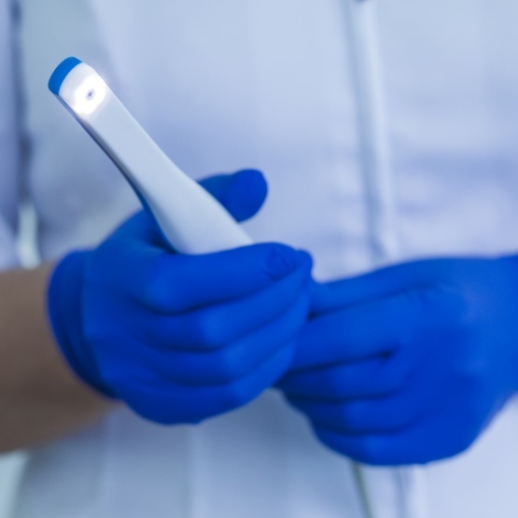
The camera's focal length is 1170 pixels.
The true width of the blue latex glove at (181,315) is 11 cm.
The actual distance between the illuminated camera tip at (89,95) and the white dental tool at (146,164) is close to 4 cm.
